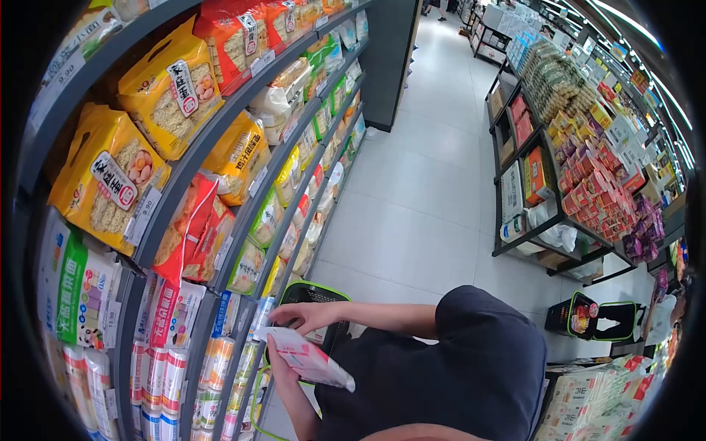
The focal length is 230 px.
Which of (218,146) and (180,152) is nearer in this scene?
(180,152)

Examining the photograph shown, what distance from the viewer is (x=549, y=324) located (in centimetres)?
139.0

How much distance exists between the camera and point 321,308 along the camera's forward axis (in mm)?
433

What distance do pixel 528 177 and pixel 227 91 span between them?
1920mm

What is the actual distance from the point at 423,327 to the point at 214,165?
2.064 feet

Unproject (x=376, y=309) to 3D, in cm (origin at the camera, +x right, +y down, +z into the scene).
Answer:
(3.6, 18.3, 42.6)

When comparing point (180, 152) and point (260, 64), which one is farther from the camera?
point (260, 64)

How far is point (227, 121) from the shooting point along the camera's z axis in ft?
1.246

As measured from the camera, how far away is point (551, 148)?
1.135 m

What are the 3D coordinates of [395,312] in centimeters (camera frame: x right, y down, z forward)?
(7.3, 19.0, 42.3)

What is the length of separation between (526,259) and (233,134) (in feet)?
7.238

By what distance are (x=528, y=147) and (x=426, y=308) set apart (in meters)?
1.819

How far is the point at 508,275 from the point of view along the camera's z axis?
1664 mm

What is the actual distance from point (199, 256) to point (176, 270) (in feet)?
0.319

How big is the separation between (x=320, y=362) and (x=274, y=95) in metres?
0.631

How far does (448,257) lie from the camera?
1856mm

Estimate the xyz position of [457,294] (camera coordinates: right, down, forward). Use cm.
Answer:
(16.1, 12.4, 32.9)

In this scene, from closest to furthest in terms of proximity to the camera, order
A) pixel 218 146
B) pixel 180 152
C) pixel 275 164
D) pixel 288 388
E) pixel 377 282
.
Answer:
pixel 180 152 < pixel 288 388 < pixel 218 146 < pixel 275 164 < pixel 377 282

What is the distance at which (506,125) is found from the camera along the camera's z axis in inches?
79.49

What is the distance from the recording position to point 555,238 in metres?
1.092

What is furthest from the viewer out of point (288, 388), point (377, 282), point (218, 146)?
point (377, 282)

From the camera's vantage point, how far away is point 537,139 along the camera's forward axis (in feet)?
4.229

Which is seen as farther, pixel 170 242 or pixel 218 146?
pixel 218 146
